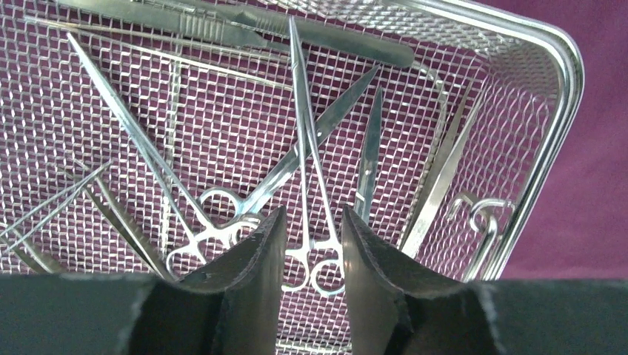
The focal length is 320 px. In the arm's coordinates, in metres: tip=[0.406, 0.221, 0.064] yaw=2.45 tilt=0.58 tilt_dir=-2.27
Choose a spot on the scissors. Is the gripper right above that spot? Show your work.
Scissors: at (218, 232)
Going straight down, the gripper lands at: (313, 182)
Error right in the image ≈ -0.058 m
Error up in the image ≈ -0.031 m
Image right, in the arm's axes = (cos(yaw), sin(yaw)) = (cos(2.45), sin(2.45)) = (-0.770, 0.638)
Image up, in the arm's axes = (-sin(yaw), cos(yaw)) = (-0.638, -0.770)
Move = error right × image right + error up × image up = -0.058 × (-0.770, 0.638) + (-0.031) × (-0.638, -0.770) = (0.064, -0.013) m
Goal = tip + move = (0.406, 0.221) + (0.064, -0.013) = (0.470, 0.208) m
Distance to move = √(0.064² + (-0.013)²) = 0.065 m
Lined up (within 0.02 m)? 0.065 ≥ 0.02, so no
